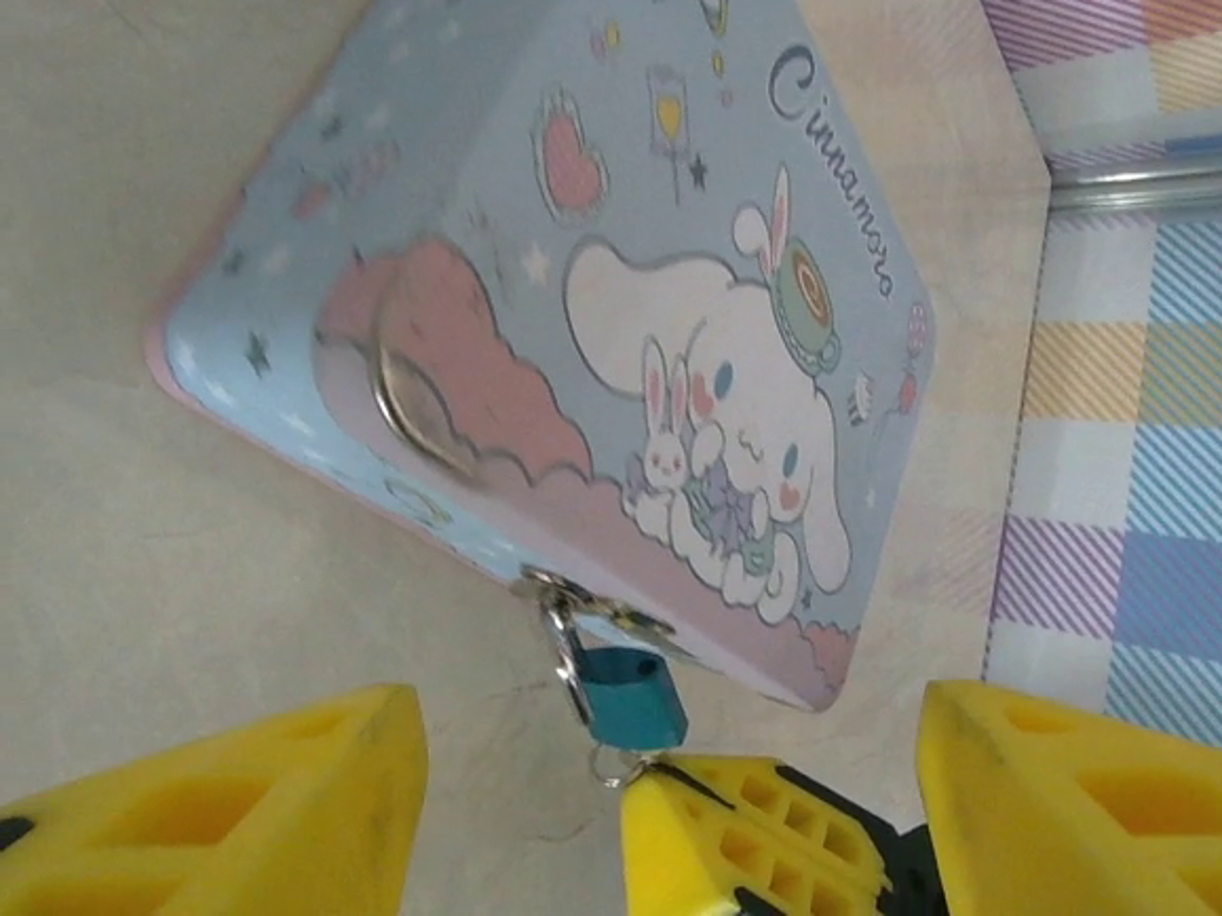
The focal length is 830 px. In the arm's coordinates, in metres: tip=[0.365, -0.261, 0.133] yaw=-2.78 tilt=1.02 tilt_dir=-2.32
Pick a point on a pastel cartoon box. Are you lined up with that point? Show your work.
Pastel cartoon box: at (560, 281)
Spot straight below the gripper: (177, 578)
Gap right in the picture ≈ 0.022 m
Gap up in the picture ≈ 0.053 m
Picture right, in the arm's axes = (cos(yaw), sin(yaw)) = (cos(-2.78), sin(-2.78)) = (-0.935, -0.354)
Picture up, in the arm's axes = (-sin(yaw), cos(yaw)) = (0.354, -0.935)
Move = gap right * picture right + gap up * picture up = 0.022 * (-0.935, -0.354) + 0.053 * (0.354, -0.935) = (-0.002, -0.057) m
Target = tip + move = (0.365, -0.261) + (-0.002, -0.057) = (0.363, -0.318) m
Length of the move = sqrt((-0.002)^2 + (-0.057)^2) = 0.057 m
Lined up (within 0.02 m)? 0.057 >= 0.02, so no
